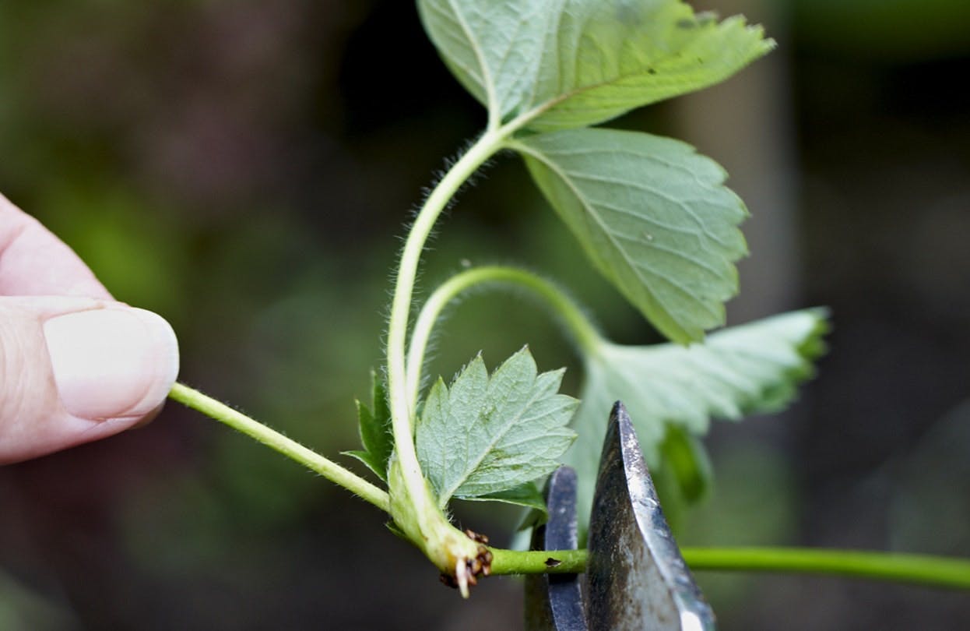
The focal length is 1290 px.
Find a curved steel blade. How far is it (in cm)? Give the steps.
Position in the image: (635, 548)
Opposite edges: (614, 406), (653, 627)
Span in pixels = √((653 − 614)² + (627 − 406)²) = 224 px
Real span ≈ 2.1 cm
Distance from the camera = focal length × real span / span in pixels = 1290 × 2.1 / 224 = 12.1 cm
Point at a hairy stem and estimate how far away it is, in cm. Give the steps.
Position in the image: (398, 398)
Opposite edges: (414, 541), (488, 130)
Span in pixels = √((488 − 414)² + (541 − 130)²) = 418 px
Real span ≈ 4.2 cm
Distance from the camera = focal length × real span / span in pixels = 1290 × 4.2 / 418 = 13.0 cm
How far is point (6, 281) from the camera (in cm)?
15.7
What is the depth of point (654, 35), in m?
0.142
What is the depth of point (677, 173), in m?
0.154
